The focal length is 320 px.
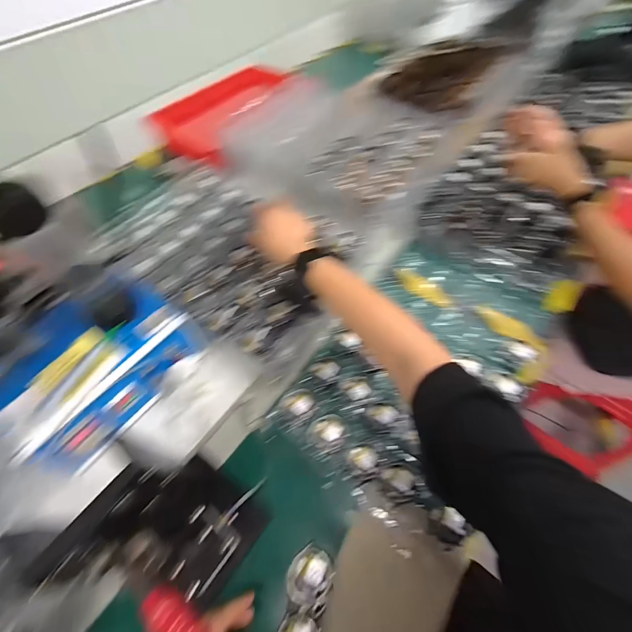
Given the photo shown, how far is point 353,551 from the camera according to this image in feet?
1.262

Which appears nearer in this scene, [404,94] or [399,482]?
[399,482]

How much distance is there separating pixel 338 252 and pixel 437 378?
0.308 metres

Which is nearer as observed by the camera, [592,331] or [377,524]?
[377,524]

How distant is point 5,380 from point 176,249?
0.315m

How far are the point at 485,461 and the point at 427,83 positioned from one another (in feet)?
3.155

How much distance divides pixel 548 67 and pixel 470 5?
84.2 centimetres

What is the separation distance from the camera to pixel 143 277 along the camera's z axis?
546mm

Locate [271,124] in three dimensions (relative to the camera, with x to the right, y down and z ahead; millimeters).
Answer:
(-99, -430, 720)

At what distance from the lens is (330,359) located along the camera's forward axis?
505 mm

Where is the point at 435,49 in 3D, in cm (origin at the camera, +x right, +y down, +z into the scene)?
(37.3, -83.3, 100.2)

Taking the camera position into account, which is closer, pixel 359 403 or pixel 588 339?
pixel 359 403

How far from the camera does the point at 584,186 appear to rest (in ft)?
1.737

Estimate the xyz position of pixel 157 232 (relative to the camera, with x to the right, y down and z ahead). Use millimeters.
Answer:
(-301, -159, 607)

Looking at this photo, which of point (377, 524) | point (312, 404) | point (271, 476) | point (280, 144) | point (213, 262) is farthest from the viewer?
point (280, 144)

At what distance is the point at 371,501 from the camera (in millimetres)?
410

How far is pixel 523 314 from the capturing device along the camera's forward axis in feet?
1.764

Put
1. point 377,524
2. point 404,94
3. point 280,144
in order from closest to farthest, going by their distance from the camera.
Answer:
point 377,524, point 280,144, point 404,94

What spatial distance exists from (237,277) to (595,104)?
1.133m

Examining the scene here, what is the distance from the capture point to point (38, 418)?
36.4cm

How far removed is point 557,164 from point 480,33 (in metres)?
0.955

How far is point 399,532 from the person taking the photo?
0.390 meters

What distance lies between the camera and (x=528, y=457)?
0.231 meters
